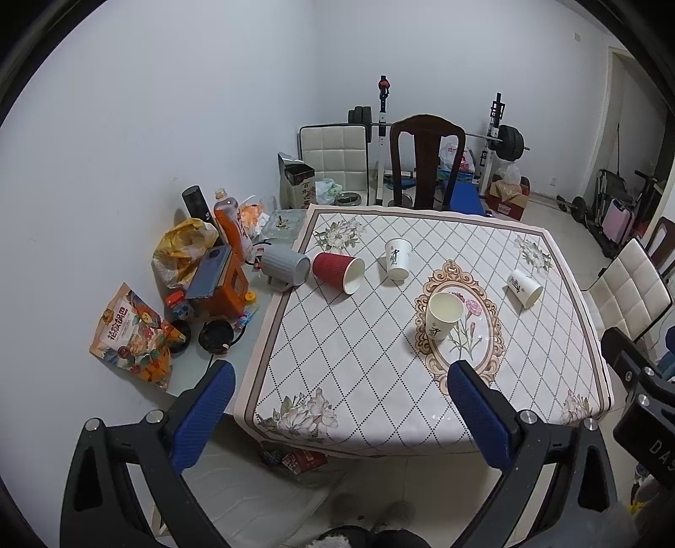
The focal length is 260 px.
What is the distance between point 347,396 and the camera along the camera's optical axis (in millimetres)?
449

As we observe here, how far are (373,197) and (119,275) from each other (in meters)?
2.10

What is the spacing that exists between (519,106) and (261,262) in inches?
102.71

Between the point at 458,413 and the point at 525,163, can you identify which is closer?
the point at 458,413

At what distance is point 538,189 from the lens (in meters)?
2.11

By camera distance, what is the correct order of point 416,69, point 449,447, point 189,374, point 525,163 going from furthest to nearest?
point 525,163 → point 416,69 → point 189,374 → point 449,447

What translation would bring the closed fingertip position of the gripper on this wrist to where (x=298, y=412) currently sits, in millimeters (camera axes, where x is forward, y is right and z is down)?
(302, -75, 200)

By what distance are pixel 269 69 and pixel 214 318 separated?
1100 mm

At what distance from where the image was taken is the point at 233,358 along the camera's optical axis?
0.52 metres

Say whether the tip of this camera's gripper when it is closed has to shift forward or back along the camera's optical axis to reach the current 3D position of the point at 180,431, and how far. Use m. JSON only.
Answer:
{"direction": "back", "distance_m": 0.068}

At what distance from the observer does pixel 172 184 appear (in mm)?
520

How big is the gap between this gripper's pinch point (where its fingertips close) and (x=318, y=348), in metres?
0.40

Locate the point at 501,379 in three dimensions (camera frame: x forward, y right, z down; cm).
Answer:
(43.4, 33.4, 19.3)

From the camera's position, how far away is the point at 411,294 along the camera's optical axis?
59.4 cm

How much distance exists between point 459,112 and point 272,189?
1.86 meters

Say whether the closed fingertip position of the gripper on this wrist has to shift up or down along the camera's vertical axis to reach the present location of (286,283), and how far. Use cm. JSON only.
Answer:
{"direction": "up", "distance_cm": 4.1}

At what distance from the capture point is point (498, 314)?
53.5cm

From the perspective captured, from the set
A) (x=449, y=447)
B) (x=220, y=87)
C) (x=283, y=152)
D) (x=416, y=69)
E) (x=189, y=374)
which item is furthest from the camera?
(x=416, y=69)

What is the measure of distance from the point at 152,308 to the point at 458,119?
2.53 m

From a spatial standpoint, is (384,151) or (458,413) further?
(384,151)

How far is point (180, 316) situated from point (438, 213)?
0.83 m

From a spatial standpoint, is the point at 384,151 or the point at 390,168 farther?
the point at 390,168

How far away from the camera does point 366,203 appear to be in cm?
140.7

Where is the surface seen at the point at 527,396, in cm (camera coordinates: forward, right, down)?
(39.6, 39.2, 23.2)

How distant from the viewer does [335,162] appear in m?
1.41

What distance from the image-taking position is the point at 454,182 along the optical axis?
4.203ft

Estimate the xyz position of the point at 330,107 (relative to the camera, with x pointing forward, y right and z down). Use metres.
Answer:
(1.901, -0.080, -1.576)
